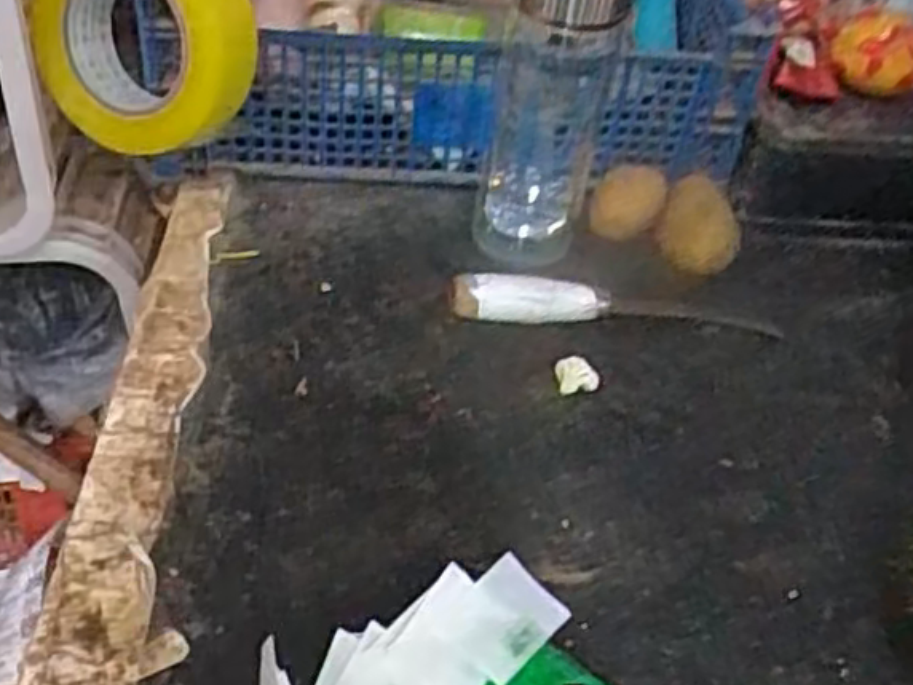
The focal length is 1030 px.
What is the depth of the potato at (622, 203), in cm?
65.3
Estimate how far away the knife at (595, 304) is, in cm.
60.2
